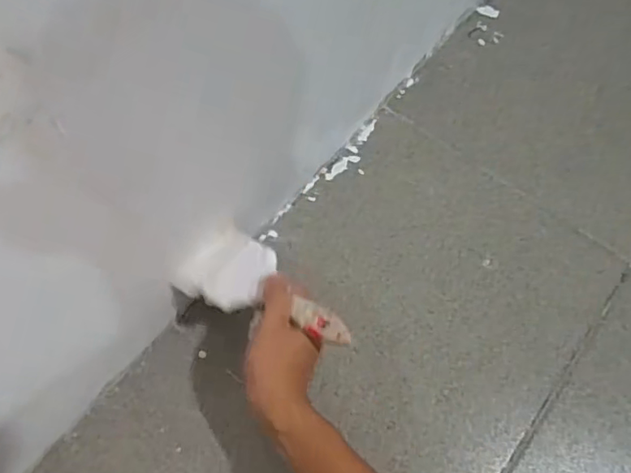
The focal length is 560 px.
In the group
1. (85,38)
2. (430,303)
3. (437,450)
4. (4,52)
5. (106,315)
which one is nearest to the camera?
(4,52)

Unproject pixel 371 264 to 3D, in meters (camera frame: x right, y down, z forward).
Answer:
(0.065, 0.032, 0.648)

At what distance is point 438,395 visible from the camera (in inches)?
23.08

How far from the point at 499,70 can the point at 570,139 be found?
5.32 inches

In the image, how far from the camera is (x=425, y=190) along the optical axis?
2.272 ft

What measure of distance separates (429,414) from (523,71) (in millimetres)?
485

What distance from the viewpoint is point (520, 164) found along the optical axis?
0.71 m

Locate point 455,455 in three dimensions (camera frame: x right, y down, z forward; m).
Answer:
(0.141, 0.220, 0.564)

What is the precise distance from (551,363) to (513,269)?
11.0 centimetres

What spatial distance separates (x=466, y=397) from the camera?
1.927 ft

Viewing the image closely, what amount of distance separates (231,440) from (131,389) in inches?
4.67

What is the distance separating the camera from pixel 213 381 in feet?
1.92

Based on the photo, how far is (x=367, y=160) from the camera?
708 millimetres

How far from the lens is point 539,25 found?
81.3 cm

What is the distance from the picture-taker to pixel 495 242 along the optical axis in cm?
66.5

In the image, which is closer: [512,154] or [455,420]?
[455,420]

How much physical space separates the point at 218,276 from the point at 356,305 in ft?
0.55

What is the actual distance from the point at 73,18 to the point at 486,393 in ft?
1.69

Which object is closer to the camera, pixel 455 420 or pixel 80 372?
pixel 80 372

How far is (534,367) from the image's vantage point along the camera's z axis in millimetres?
602

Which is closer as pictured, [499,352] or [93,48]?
[93,48]

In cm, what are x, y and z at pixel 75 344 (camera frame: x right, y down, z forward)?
(-20.7, 9.4, 47.6)

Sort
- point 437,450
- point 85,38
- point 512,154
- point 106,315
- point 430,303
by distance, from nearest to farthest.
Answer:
point 85,38 → point 106,315 → point 437,450 → point 430,303 → point 512,154
